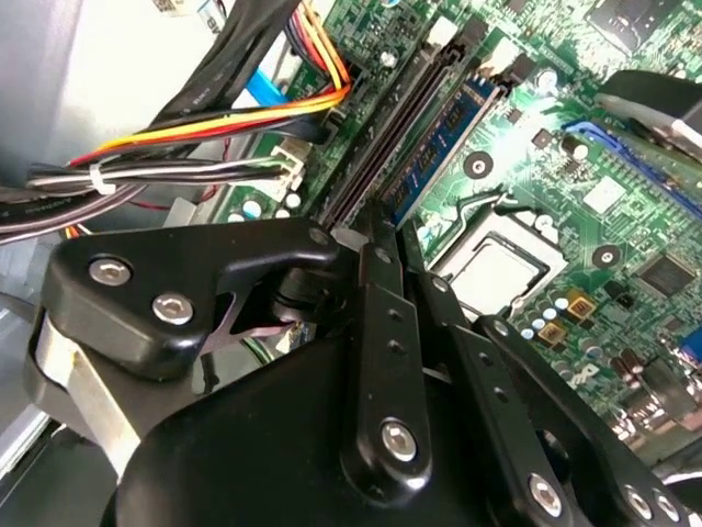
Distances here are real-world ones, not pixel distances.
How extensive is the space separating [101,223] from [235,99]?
12.8 cm

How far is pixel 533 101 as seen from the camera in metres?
0.163

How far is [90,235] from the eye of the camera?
8.0 cm

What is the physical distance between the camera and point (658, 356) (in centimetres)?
21.9

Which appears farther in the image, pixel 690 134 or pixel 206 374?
pixel 206 374

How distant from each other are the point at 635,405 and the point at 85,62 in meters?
0.317

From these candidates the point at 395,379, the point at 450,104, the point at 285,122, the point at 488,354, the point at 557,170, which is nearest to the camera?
the point at 395,379

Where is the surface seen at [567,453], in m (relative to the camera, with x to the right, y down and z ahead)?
(0.049, 0.044, 0.097)

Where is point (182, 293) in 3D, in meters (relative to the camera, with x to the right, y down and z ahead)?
(-0.030, 0.006, 0.078)

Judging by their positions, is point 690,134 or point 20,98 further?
point 20,98

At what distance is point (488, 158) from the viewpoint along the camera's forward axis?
175 millimetres

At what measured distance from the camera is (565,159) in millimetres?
173

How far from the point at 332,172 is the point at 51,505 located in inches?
7.98

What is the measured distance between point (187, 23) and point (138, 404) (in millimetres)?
160

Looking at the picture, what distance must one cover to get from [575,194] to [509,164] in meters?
0.032

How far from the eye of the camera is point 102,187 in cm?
13.1

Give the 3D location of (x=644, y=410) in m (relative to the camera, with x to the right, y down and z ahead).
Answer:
(0.159, 0.081, 0.232)

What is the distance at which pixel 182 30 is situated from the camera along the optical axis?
0.173 meters

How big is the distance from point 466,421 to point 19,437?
0.584 feet

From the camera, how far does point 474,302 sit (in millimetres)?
204

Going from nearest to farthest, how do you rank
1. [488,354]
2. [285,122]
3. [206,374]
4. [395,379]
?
1. [395,379]
2. [488,354]
3. [285,122]
4. [206,374]

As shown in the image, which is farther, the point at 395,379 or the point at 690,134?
the point at 690,134

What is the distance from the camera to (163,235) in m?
0.089
